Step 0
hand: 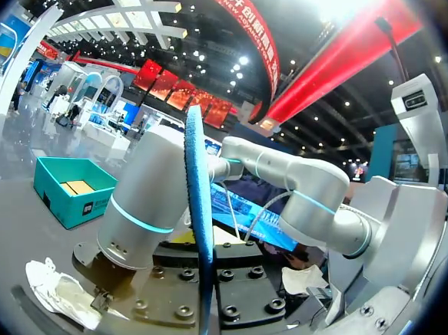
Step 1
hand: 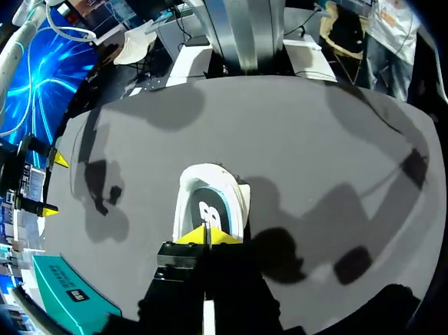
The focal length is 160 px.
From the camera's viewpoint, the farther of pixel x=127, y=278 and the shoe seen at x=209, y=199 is pixel x=127, y=278.
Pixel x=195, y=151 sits 0.3 meters from the camera.
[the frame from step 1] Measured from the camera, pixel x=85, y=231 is 0.3 meters away.
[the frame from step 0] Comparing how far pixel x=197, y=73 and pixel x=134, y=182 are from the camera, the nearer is pixel x=134, y=182.
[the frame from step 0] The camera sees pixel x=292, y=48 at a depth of 3.3 meters.
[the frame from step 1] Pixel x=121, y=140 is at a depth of 0.4 meters.
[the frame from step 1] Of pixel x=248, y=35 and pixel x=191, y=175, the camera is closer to pixel x=191, y=175.
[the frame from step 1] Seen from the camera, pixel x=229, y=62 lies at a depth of 0.6 meters.
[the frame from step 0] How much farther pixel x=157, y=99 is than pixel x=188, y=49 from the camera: 1.3 meters.
